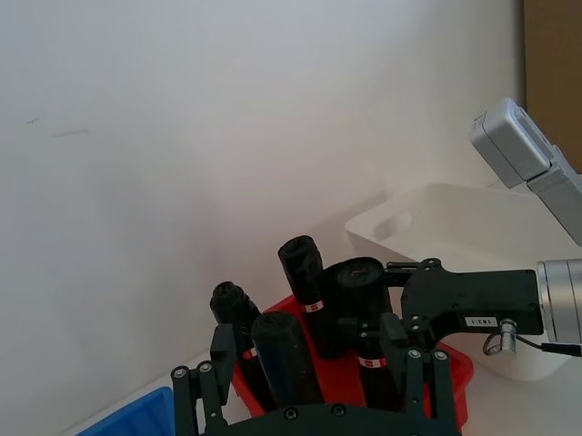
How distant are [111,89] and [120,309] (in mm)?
281

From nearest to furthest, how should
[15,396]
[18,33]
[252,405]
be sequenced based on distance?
[252,405], [18,33], [15,396]

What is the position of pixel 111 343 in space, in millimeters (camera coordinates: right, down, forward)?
(-243, 176, 477)

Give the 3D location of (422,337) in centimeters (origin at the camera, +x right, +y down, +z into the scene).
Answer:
(9.4, 9.0, 25.8)

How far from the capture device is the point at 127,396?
0.497 metres

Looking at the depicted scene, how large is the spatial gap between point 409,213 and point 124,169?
1.434 ft

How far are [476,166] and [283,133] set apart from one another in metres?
0.466

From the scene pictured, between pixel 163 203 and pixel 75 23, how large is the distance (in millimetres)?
228

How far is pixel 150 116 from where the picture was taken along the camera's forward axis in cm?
45.3

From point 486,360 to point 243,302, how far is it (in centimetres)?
26.1

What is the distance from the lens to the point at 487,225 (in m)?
0.532

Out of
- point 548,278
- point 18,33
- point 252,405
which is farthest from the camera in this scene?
point 18,33

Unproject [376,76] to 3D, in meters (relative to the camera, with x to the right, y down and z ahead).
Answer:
(0.143, -0.231, 0.606)

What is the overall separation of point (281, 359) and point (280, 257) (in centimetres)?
14.1

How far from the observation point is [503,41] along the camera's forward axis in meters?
0.737

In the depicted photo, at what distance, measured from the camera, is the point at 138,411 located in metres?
0.375

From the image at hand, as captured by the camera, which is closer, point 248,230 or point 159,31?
point 159,31

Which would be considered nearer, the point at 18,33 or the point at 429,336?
the point at 429,336

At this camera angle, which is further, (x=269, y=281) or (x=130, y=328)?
(x=269, y=281)

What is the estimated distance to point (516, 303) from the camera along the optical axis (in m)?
0.245

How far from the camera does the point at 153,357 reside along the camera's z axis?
0.507 meters

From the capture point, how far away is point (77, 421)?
1.549 ft

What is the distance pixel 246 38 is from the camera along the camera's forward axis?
19.41 inches
